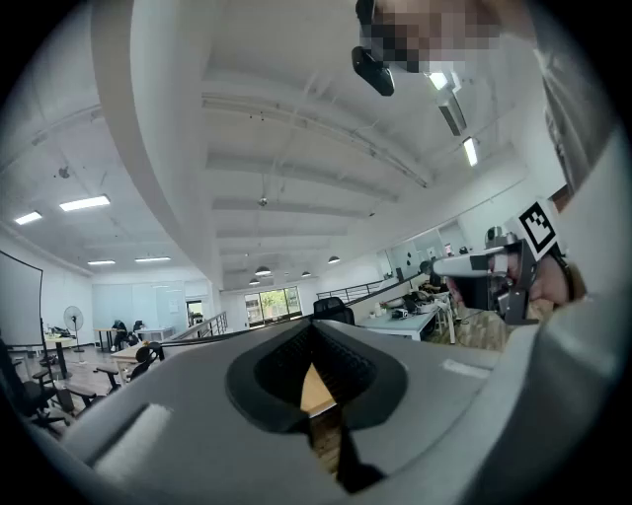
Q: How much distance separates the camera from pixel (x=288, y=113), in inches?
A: 62.1 in.
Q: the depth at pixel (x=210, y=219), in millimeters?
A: 3726 mm.
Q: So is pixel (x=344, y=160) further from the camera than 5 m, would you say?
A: No.
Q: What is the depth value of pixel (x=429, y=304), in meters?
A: 1.321 m.
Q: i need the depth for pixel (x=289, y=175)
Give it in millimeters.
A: 2900 mm.
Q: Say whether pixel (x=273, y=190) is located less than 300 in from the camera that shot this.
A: Yes.
